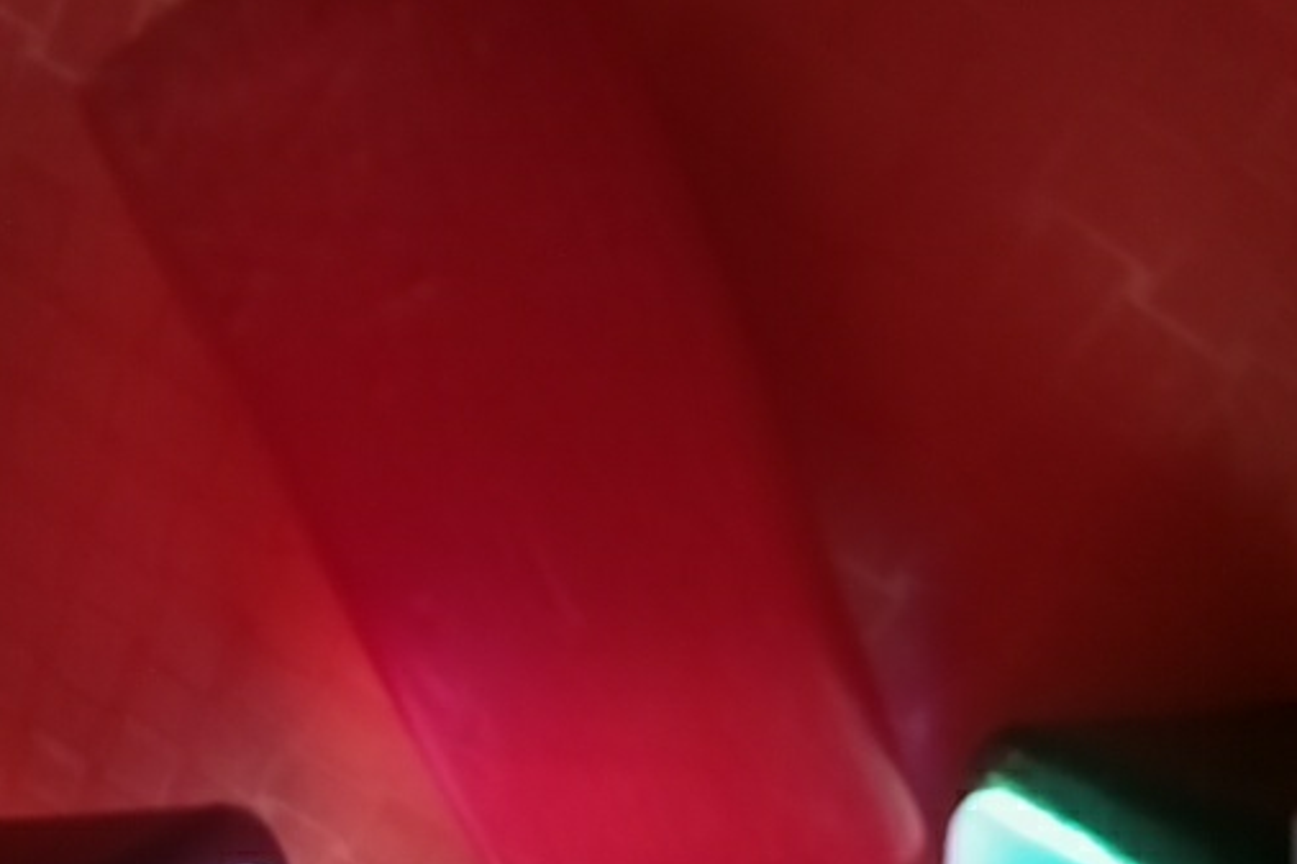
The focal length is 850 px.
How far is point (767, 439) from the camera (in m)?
0.075
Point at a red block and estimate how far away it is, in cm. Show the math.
Pixel: (398, 173)
Edge pixels: (322, 550), (734, 331)
Apparent size = sqrt((734 - 322)^2 + (550 - 331)^2) = 467 px
Physical size: about 4.3 cm
Depth = focal length * physical size / apparent size = 850 * 4.3 / 467 = 7.8 cm
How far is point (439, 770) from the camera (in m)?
0.083
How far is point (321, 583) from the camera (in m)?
0.080
